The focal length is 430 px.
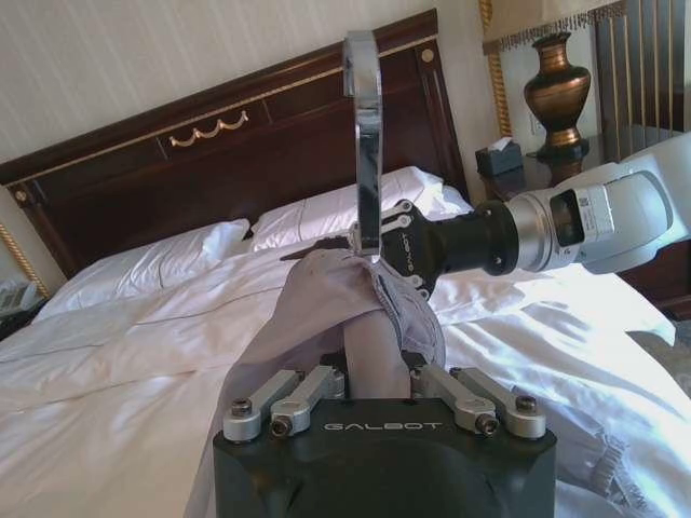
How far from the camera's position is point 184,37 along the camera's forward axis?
1.666m

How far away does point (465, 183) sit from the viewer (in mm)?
1813

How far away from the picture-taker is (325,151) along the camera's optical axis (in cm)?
177.1

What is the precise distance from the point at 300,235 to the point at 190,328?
52.8 cm

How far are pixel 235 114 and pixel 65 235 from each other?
102.0cm

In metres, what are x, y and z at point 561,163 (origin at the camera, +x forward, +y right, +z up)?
(1.506, 0.762, 0.361)

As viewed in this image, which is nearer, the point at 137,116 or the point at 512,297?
the point at 512,297

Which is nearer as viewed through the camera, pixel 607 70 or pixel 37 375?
pixel 37 375

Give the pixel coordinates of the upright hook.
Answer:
(367,141)

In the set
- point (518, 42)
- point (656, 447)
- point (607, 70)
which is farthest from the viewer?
point (607, 70)

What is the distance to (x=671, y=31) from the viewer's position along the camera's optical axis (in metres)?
1.569

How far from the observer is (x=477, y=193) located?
5.968 ft

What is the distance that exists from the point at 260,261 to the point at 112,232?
3.682ft

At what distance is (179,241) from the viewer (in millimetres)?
1796

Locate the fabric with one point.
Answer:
(325, 313)

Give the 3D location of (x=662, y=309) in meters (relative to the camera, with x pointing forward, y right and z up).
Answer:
(1.441, 1.074, -0.152)

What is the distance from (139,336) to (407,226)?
2.936 ft

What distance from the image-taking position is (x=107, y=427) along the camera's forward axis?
814mm

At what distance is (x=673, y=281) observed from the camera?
1400 millimetres
